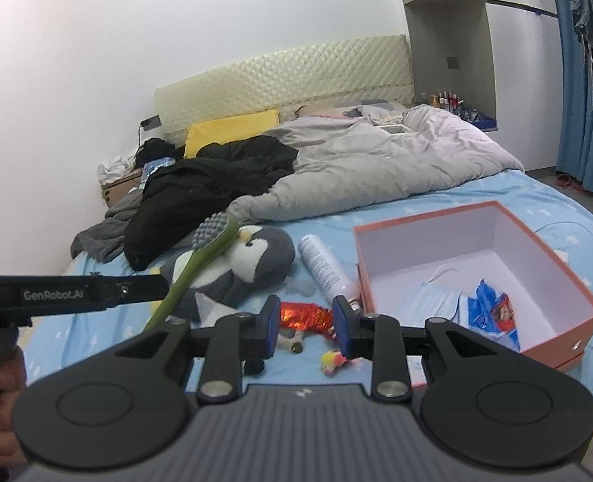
point (282, 127) distance from viewpoint: 1.19 metres
distance camera to point (395, 191): 0.78 metres
point (492, 109) observed depth: 1.52 metres
point (68, 248) observed depth: 1.43 metres
point (102, 12) depth from viewpoint: 1.46 metres
d(point (102, 12), point (219, 125)): 1.52 metres
point (219, 125) z distance from camera: 1.86 metres
